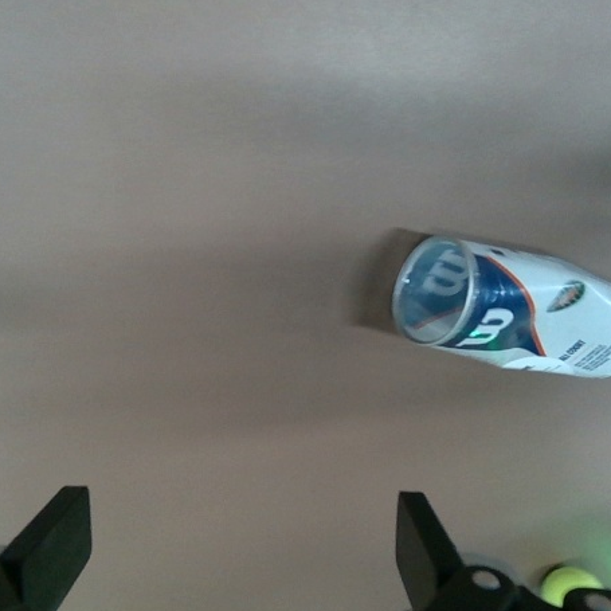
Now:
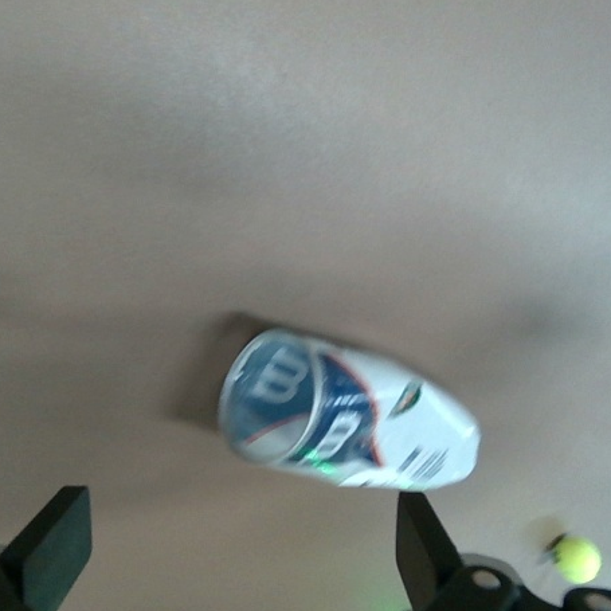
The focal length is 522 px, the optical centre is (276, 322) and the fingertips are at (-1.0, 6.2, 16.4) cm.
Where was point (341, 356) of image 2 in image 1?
[498, 256]
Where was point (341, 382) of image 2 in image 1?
[494, 277]
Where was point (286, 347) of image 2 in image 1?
[452, 248]
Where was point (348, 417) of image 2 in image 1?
[503, 309]
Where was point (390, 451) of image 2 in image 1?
[550, 341]
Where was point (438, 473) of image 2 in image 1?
[606, 362]
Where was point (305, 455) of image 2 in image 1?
[462, 339]
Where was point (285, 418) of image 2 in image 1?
[451, 308]
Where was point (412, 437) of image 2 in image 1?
[575, 329]
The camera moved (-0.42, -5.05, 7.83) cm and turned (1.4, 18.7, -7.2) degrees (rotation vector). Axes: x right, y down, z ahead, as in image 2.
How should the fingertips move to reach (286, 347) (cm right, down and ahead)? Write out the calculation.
Match in image 1: (452, 248)
Lens distortion: small
Without the rotation = (452, 248) rotated by (-1.4, -18.7, 7.2) degrees = (282, 276)
Parallax in y = 276 - 347 = -71 px
Pixels from centre = 276 - 322 = -46 px
Depth = (focal length * move down - pixels from centre * move ahead) / parallax = (522 * (-5.05) - (-46) * 7.83) / (-71) = (-2636.1 - (-360.18)) / (-71) = -2275.92 / (-71) = 32.1 cm
Right of the camera = (x - centre x) * depth / focal length = (286 - 276) * 32.1 / 522 = 0.6 cm
Down from the camera = (y - centre y) * depth / focal length = (347 - 322) * 32.1 / 522 = 1.5 cm
Offset = (right, down, depth) - fingertips = (0.6, 1.5, 32.1) - (-1.0, 6.2, 16.4) = (1.6, -4.7, 15.7) cm
Would closing now pinch that exact spot? no
